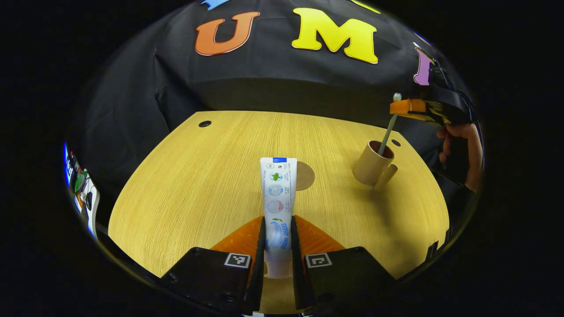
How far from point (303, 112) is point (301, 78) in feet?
0.53

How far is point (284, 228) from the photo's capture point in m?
0.11

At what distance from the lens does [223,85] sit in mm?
436

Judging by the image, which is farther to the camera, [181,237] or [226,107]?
[226,107]

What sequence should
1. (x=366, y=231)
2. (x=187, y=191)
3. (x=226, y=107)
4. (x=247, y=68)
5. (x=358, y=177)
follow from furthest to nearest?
(x=226, y=107)
(x=247, y=68)
(x=358, y=177)
(x=187, y=191)
(x=366, y=231)

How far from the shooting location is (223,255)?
0.198ft

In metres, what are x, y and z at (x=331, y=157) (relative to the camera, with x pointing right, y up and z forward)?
(0.125, 0.008, 0.333)

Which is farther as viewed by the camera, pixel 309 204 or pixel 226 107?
pixel 226 107

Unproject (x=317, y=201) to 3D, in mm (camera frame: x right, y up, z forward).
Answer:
(64, -85, 237)

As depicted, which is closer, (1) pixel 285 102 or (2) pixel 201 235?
(2) pixel 201 235

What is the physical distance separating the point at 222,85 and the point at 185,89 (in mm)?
185

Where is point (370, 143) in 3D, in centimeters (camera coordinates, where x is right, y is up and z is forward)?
(19.6, 4.2, 26.0)

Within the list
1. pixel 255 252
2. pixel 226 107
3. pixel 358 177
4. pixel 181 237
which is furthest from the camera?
pixel 226 107

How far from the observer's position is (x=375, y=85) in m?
0.40

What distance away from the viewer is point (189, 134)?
36.4 cm

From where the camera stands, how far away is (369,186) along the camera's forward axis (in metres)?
0.27

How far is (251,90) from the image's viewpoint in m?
0.46

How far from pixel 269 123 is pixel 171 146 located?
0.33 meters

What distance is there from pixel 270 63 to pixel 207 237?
59.6 centimetres

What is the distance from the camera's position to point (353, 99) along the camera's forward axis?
47.1 cm

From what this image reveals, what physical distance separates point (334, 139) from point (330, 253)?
0.39 m

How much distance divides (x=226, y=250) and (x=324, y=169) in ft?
0.88

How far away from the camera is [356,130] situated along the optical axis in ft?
1.54
